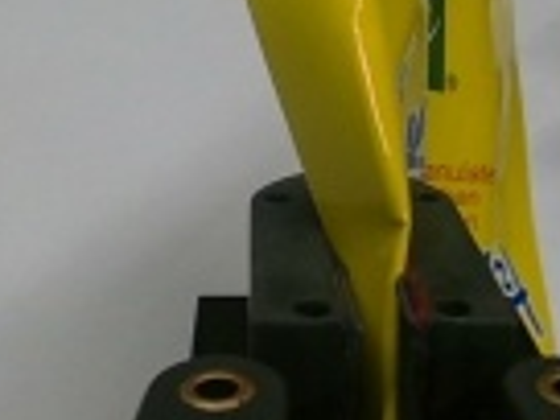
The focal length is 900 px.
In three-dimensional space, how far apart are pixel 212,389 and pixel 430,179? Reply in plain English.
I get 86 millimeters.

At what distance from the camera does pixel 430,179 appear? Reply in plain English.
I'd estimate 150 millimeters.

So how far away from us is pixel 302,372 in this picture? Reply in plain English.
Roughly 80 millimeters from the viewpoint.

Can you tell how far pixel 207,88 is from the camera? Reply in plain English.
Its depth is about 311 millimeters.

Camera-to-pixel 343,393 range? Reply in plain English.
Maybe 80 millimeters.

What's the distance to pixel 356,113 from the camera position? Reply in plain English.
About 89 millimeters from the camera.

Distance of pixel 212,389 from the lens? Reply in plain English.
Estimated at 73 millimeters.

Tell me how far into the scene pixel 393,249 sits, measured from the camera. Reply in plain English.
Close to 89 millimeters.

